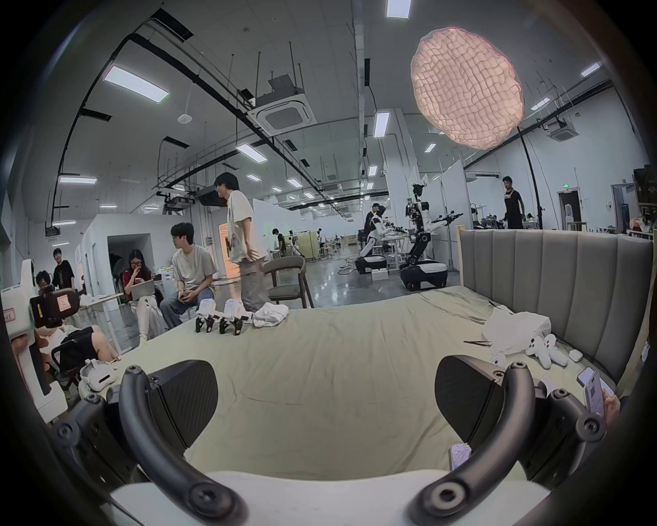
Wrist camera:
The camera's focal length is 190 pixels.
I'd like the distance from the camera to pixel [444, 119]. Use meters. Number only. 0.96
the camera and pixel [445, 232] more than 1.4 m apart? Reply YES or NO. YES
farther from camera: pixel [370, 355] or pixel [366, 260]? pixel [366, 260]
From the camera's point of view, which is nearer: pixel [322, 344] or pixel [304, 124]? pixel [322, 344]
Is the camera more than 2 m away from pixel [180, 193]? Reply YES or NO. YES
